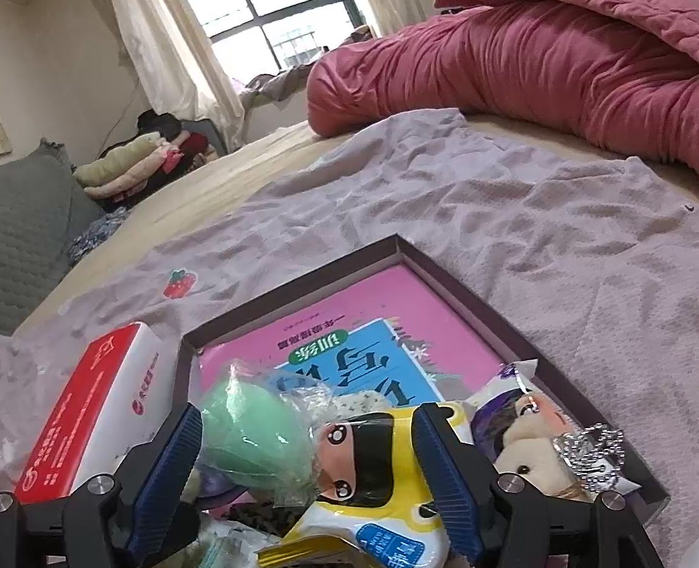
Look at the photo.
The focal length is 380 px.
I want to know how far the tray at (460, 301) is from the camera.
roughly 263mm
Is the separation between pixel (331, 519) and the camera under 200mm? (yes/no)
yes
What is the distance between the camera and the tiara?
roughly 97mm
